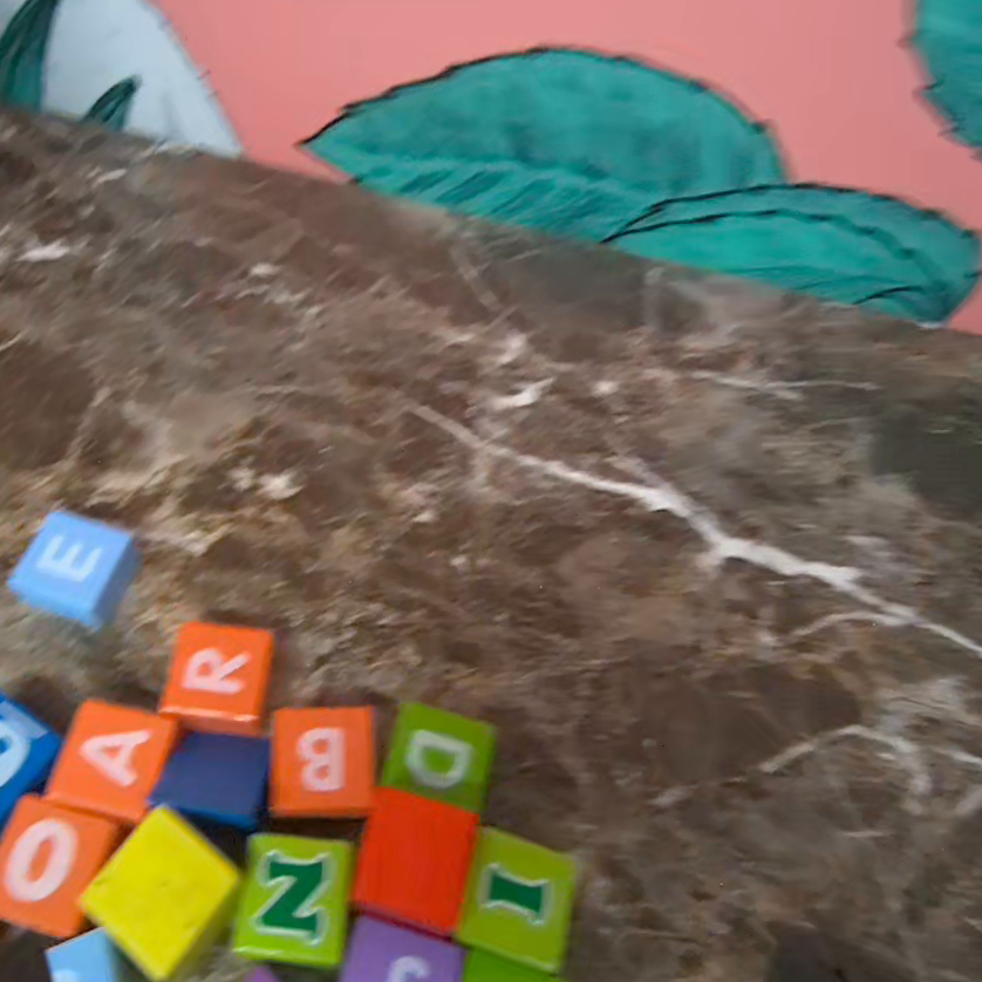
To push the blue block at x=81, y=560 aside, should the gripper travel along the right or left part of the frame?
Answer:
left
If the camera pans right, will the blue block at x=81, y=560 drift toward the middle of the frame?
Answer:
no
